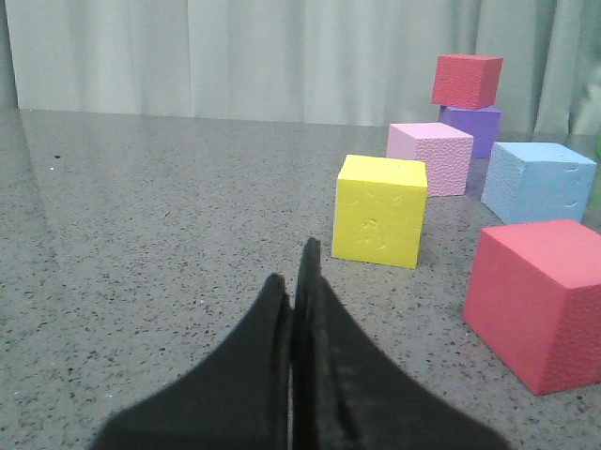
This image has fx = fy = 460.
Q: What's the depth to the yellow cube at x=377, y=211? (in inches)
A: 12.3
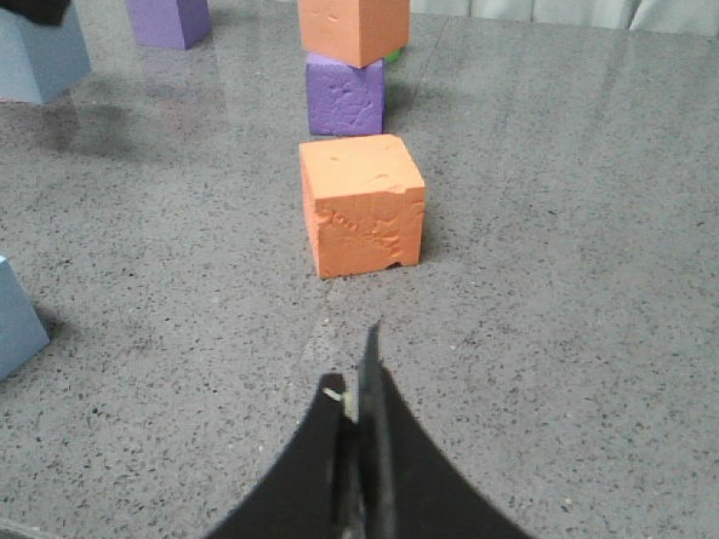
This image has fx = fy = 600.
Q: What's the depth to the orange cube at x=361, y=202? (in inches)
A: 12.8
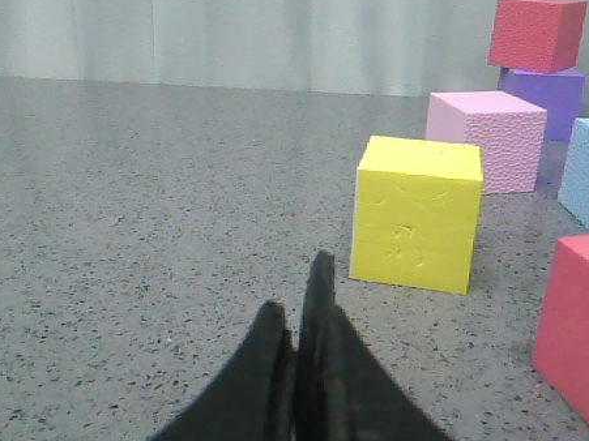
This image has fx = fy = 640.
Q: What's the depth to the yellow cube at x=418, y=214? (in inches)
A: 12.2
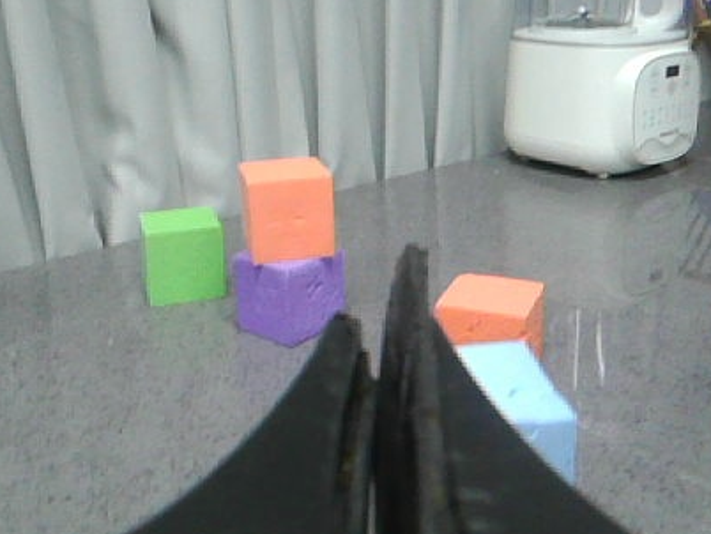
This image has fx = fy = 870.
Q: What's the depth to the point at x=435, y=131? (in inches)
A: 43.9
